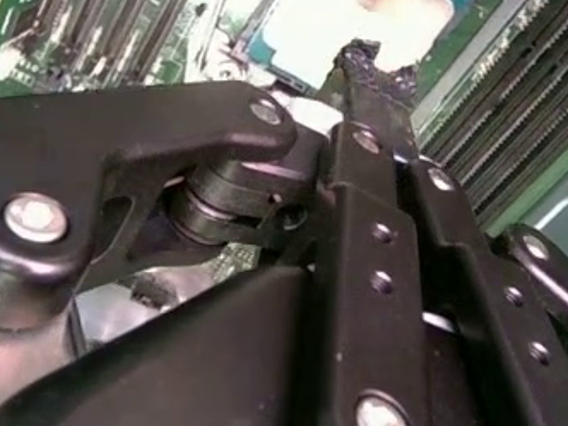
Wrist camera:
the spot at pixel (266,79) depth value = 20.3 cm.
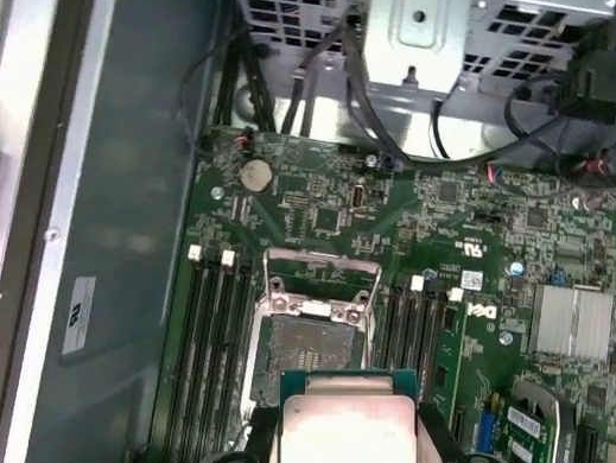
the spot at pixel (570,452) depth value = 21.8 cm.
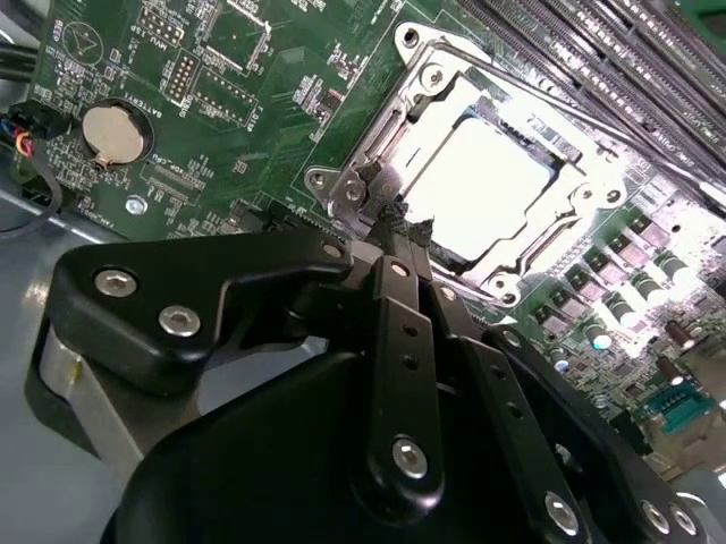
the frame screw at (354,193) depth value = 16.1 cm.
